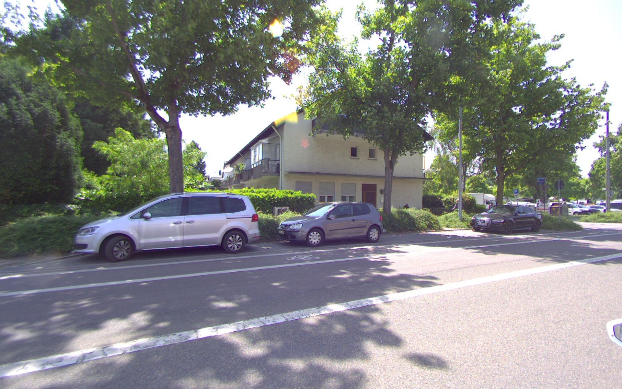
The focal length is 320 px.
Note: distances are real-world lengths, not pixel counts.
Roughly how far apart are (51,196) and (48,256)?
20.8 ft

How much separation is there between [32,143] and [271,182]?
49.2ft

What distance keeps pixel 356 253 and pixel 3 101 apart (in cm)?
1370

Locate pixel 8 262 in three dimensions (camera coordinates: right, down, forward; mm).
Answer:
(-7119, 1471, 7453)

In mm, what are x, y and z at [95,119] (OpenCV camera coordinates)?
(-16197, -5551, 23744)

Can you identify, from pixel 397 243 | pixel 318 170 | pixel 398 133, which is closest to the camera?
pixel 397 243

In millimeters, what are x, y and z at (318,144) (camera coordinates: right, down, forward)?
(349, -3685, 23209)

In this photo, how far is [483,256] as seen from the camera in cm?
841

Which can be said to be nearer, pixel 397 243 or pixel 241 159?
pixel 397 243

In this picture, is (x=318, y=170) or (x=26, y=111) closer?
(x=26, y=111)

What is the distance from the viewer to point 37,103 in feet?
39.8

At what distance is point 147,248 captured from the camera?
877cm

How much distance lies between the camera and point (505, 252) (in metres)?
8.88

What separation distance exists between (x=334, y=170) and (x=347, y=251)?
14.6 metres

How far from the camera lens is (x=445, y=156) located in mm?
31606

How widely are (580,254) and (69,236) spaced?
1420 cm

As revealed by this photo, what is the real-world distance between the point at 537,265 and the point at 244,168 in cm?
2708

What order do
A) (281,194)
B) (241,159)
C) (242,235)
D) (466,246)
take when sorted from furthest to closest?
1. (241,159)
2. (281,194)
3. (466,246)
4. (242,235)

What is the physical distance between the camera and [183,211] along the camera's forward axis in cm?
867

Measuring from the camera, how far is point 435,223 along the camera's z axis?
16935mm

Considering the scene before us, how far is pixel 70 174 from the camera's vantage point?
523 inches

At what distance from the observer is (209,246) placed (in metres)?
10.1

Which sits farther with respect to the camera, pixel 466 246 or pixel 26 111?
pixel 26 111
